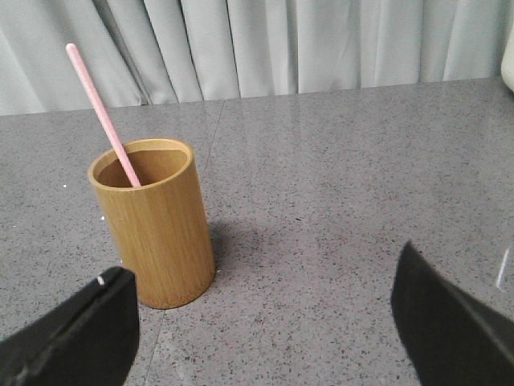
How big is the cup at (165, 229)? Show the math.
Actual span: about 15.1 cm
Endpoints: (131, 141), (193, 299)
Span in the image = sqrt((193 - 131)^2 + (299 - 141)^2) = 170 px
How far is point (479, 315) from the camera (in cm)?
8.1
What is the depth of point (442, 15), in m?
0.659
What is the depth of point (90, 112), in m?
0.761
